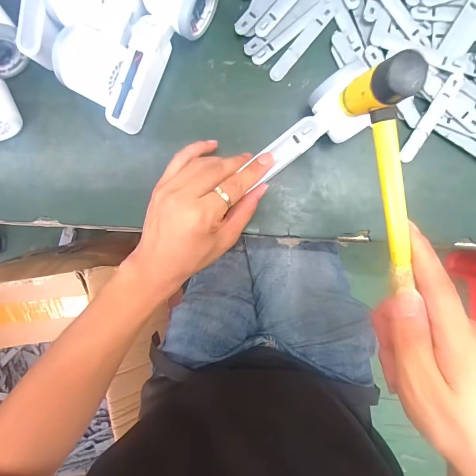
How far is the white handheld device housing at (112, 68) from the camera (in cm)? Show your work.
Endpoints: (52, 52), (171, 52)
Actual size ~ 11.9 cm
Size in the image = 171 - 52 = 119 px
Focal length ~ 310 px
Depth = focal length * actual size / size in the image = 310 * 11.9 / 119 = 31.0 cm
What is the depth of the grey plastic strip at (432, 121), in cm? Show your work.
Endpoints: (462, 71), (401, 161)
Actual size ~ 11.3 cm
Size in the image = sqrt((462 - 401)**2 + (161 - 71)**2) = 109 px
Depth = focal length * actual size / size in the image = 310 * 11.3 / 109 = 32.1 cm
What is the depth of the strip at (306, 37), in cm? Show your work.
Endpoints: (334, 3), (271, 80)
Actual size ~ 10.4 cm
Size in the image = sqrt((334 - 271)**2 + (80 - 3)**2) = 99 px
Depth = focal length * actual size / size in the image = 310 * 10.4 / 99 = 32.6 cm
